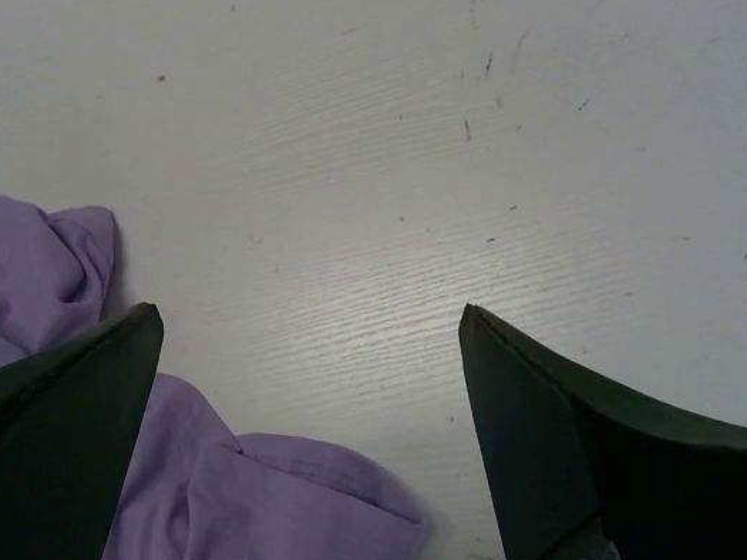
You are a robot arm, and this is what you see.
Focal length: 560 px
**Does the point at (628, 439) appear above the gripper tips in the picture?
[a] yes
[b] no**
b

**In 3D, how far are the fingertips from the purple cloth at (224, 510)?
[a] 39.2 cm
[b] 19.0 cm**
b

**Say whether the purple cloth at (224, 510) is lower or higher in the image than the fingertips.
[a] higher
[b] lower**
b

